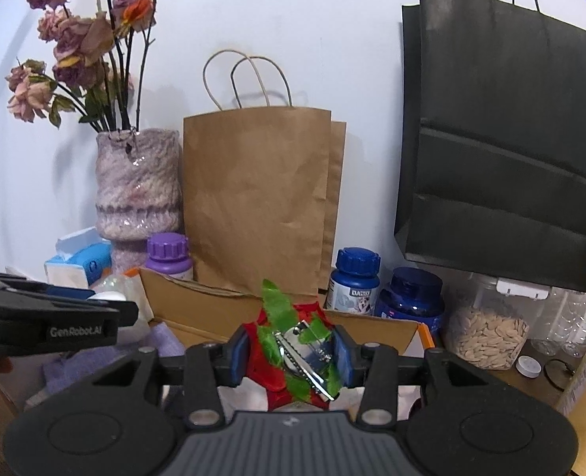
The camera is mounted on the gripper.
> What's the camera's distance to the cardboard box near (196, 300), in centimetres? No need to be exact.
approximately 31cm
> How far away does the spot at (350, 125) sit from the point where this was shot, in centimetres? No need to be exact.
approximately 36cm
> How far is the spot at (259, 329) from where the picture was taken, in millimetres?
approximately 123mm
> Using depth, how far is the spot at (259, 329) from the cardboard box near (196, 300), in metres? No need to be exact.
approximately 0.21m
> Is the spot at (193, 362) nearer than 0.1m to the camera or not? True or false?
true
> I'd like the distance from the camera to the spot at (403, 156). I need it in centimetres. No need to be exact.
approximately 32cm
